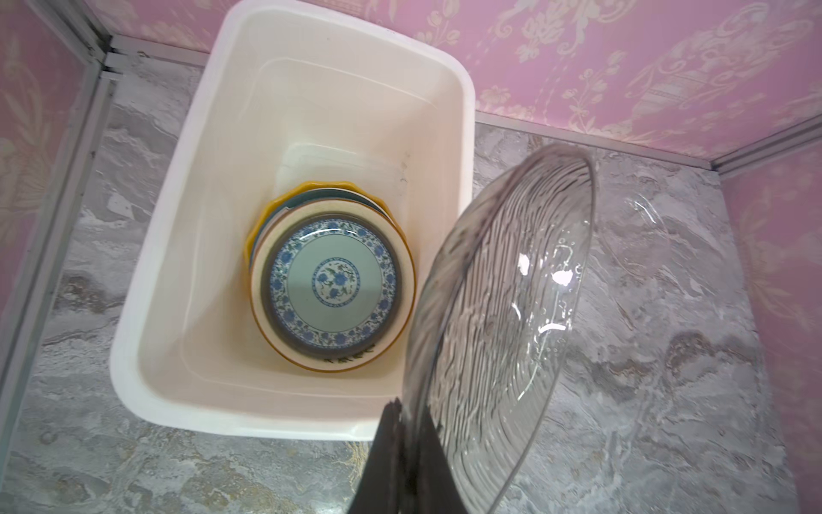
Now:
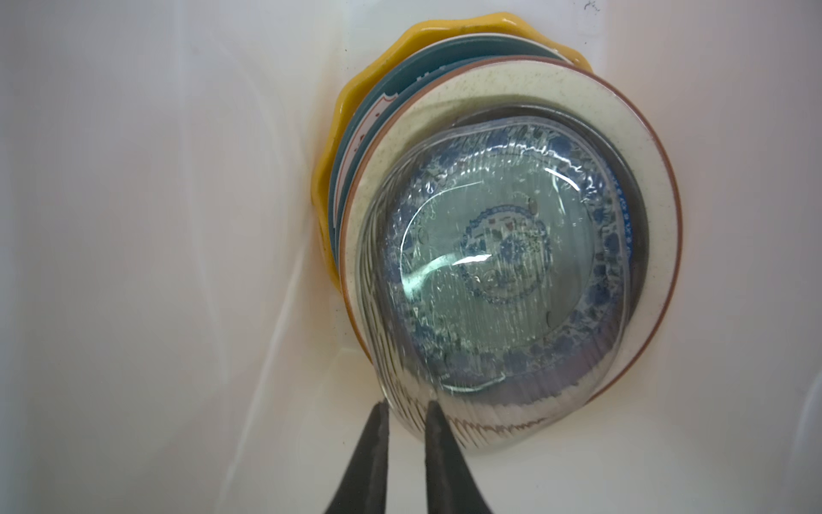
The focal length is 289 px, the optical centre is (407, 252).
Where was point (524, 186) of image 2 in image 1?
[347, 249]
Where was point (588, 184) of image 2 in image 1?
[374, 251]
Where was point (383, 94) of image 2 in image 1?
[286, 206]
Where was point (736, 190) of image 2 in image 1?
[425, 254]
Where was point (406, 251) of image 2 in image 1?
[284, 274]
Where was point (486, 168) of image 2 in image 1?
[326, 238]
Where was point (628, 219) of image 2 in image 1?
[393, 268]
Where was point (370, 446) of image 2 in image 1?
on the gripper
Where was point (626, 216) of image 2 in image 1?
[392, 266]
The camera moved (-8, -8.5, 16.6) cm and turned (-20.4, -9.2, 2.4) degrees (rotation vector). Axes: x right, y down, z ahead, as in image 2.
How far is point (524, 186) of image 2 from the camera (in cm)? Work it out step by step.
Match in image 1: (347, 249)
Lens distortion: small
Without the rotation = (347, 249) rotated by (20.4, 9.2, -2.4) degrees = (390, 144)
Disparity in x = 390 − 524 = -134 px
Pixels from centre = 390 − 407 = -17 px
Depth = (focal length × move right − pixels from centre × move ahead) / disparity = (289 × (-8) − (-17) × 16.6) / (-134) = (-2312 − (-282.2)) / (-134) = -2029.8 / (-134) = 15.1 cm
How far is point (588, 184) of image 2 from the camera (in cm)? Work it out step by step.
Match in image 1: (374, 251)
Lens distortion: small
Without the rotation = (374, 251) rotated by (20.4, 9.2, -2.4) degrees = (418, 144)
Disparity in x = 418 − 588 = -170 px
Pixels from centre = 418 − 407 = 11 px
Depth = (focal length × move right − pixels from centre × move ahead) / disparity = (289 × (-8) − 11 × 16.6) / (-170) = (-2312 − 182.6) / (-170) = -2494.6 / (-170) = 14.7 cm
